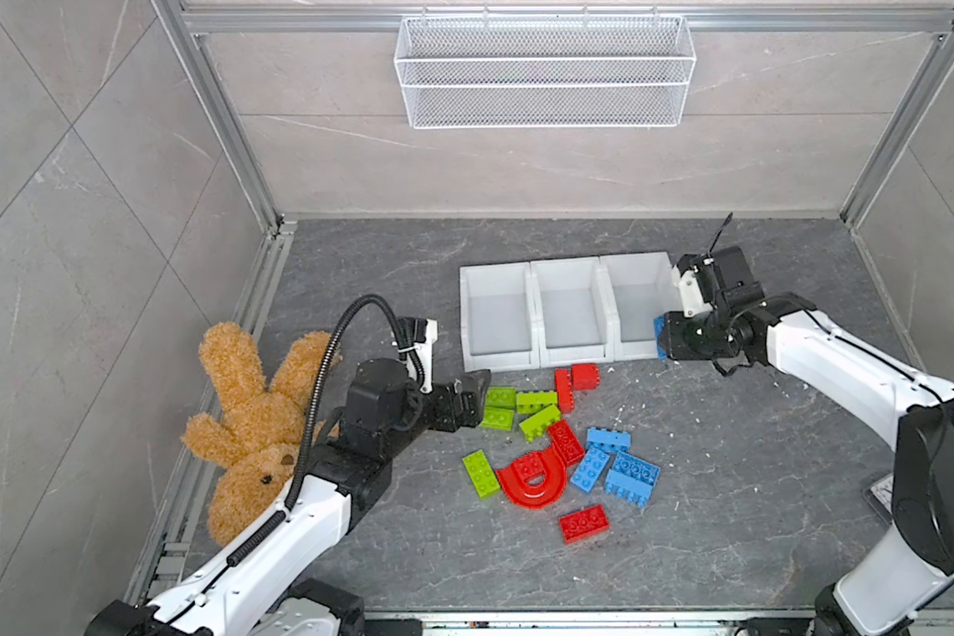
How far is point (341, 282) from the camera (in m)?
1.127
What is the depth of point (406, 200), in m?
1.251
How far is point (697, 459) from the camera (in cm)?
91.4
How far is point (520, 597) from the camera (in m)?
0.796
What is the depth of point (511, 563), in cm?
82.2
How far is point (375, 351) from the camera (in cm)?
103.6
